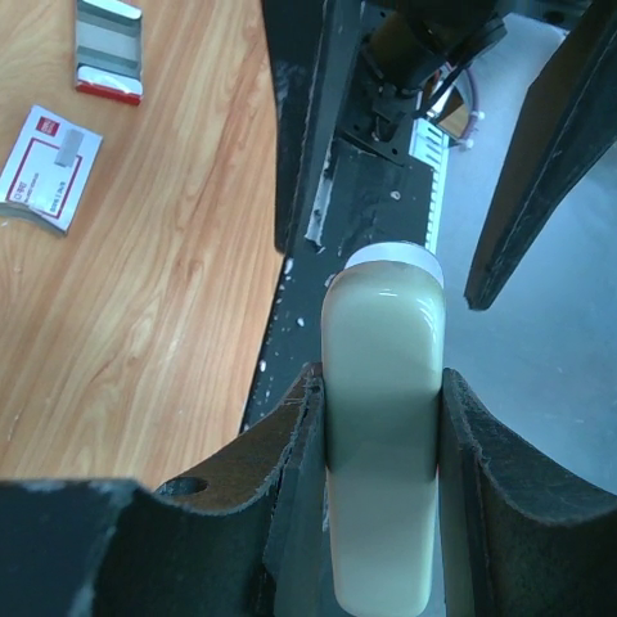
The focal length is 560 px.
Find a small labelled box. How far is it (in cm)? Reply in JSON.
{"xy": [121, 77], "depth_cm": 35.2}
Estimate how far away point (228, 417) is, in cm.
35.1
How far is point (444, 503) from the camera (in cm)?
11.9
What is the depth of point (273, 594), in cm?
6.5
